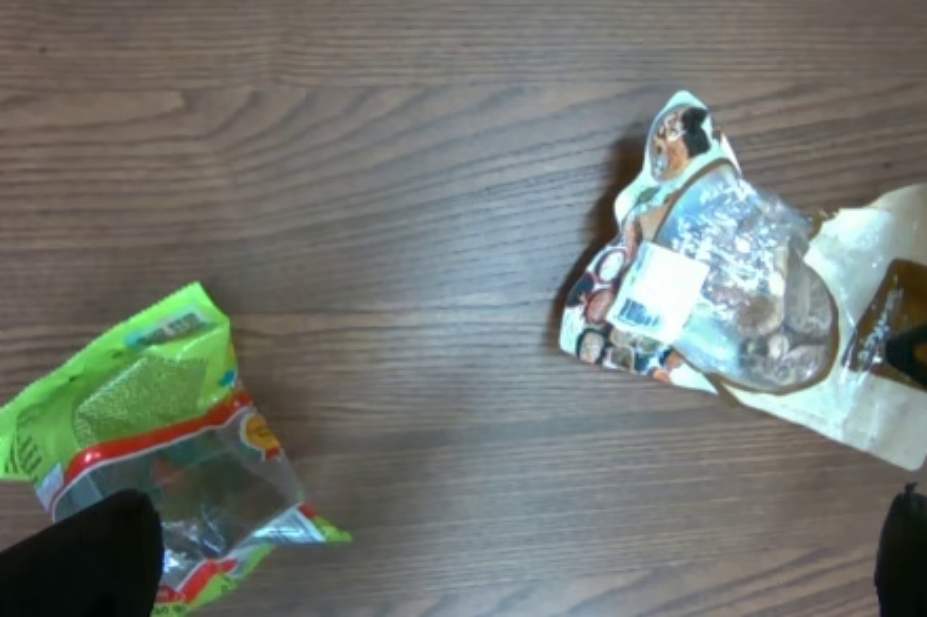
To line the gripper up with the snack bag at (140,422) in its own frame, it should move 16.8 centimetres left and 11.7 centimetres down.
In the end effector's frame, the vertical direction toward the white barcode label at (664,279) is down.
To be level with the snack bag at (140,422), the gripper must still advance 17.9 centimetres.
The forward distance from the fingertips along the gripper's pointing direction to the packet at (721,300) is 25.6 centimetres.
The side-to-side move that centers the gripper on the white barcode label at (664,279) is 8.1 centimetres right.
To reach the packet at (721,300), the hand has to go right.
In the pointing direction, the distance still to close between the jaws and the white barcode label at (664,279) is 25.8 centimetres.
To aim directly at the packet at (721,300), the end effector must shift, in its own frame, down.
